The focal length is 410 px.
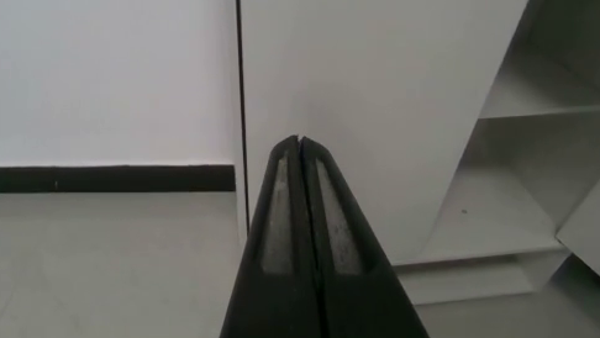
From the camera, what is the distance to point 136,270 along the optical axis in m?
0.56

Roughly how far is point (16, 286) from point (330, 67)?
543 millimetres

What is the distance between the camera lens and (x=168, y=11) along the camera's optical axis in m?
0.48

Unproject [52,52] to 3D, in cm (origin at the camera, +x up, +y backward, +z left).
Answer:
(15.4, -50.5, 32.6)

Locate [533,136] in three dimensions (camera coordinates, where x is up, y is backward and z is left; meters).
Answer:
(0.043, -0.557, -0.307)

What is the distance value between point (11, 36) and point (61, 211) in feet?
0.90

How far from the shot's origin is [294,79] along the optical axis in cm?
28.5

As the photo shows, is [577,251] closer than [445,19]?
No

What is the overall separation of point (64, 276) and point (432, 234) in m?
0.51

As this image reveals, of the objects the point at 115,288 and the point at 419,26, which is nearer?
the point at 419,26

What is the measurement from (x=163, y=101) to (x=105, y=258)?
24.5 centimetres

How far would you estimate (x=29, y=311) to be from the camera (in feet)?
1.68

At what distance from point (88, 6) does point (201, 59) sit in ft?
0.49

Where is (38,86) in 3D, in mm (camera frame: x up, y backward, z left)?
(115, -533, 364)

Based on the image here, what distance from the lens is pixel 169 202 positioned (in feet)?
2.11

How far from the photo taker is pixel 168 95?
0.56 meters

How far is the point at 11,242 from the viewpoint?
1.897ft

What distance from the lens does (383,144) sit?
13.67 inches

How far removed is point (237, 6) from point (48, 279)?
509 mm

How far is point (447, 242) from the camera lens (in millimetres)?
512
